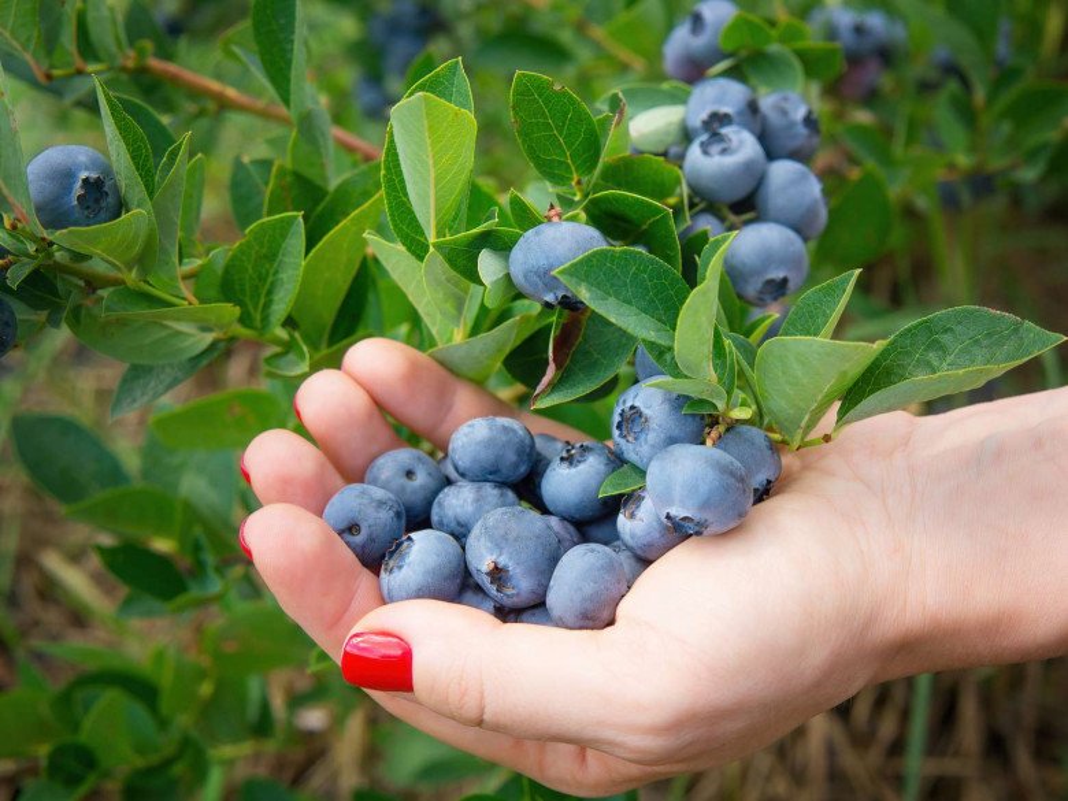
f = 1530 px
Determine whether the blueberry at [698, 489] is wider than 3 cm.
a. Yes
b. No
b
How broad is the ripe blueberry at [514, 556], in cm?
1.9 cm.
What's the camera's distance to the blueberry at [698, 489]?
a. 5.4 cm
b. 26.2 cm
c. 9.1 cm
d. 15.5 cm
b
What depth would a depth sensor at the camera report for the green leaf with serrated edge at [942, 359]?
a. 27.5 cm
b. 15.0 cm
a
